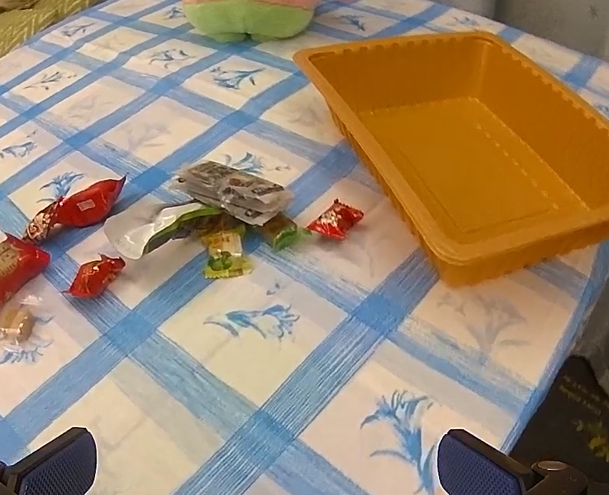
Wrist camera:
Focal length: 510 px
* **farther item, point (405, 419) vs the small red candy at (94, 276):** small red candy at (94, 276)
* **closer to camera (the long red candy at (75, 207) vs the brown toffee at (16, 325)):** brown toffee
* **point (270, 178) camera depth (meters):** 0.43
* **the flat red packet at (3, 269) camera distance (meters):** 0.33
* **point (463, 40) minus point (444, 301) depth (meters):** 0.14
